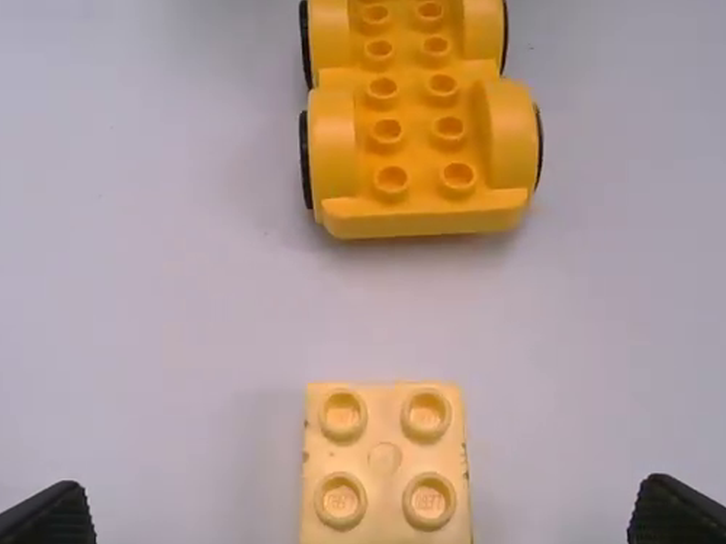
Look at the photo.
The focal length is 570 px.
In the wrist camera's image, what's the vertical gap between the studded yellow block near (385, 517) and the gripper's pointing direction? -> Down 0.005 m
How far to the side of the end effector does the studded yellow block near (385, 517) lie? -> Right 0.004 m
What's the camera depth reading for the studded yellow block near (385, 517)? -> About 0.100 m
